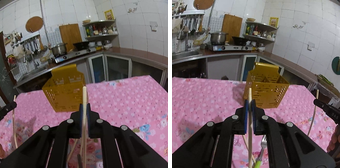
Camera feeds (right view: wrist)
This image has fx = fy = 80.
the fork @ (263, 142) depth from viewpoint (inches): 8
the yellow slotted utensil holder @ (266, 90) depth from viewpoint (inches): 11
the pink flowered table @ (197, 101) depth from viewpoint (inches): 10
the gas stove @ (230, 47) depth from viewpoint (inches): 39
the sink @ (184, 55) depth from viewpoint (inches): 25
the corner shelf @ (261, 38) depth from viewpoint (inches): 58
